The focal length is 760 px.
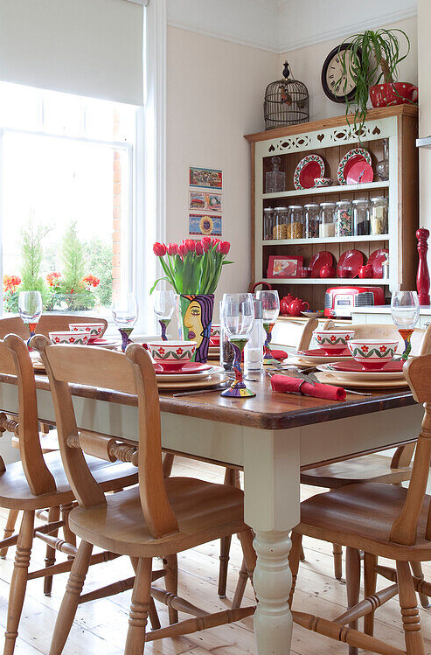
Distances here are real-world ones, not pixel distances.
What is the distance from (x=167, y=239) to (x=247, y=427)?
325 centimetres

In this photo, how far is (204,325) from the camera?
7.22 ft

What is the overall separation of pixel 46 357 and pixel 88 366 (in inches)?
6.0

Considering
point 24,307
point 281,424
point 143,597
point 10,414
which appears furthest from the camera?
point 24,307

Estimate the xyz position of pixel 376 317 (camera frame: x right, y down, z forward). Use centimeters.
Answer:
(84, -5, 397)

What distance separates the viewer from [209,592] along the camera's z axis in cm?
252

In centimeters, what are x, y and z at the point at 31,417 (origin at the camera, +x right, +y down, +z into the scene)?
(-45, 22, 190)

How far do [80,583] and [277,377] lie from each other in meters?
0.68

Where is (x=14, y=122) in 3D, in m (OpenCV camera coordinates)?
(-1.09, -1.11, 4.07)

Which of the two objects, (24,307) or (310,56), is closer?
(24,307)

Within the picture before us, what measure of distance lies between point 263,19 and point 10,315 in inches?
105

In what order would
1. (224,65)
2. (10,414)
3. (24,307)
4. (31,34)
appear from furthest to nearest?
(224,65)
(31,34)
(24,307)
(10,414)

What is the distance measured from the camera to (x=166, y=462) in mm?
2491

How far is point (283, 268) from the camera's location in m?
4.87

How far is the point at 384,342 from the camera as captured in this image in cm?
181

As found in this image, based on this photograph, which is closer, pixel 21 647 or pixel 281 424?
pixel 281 424

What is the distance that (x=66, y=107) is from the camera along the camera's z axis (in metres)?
4.28

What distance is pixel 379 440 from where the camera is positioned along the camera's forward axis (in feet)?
5.58

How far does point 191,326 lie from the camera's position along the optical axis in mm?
2213

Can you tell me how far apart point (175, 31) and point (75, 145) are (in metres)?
0.99

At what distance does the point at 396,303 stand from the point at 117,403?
740 millimetres

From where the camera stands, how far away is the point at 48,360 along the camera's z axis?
1659 mm

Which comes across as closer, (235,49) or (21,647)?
(21,647)
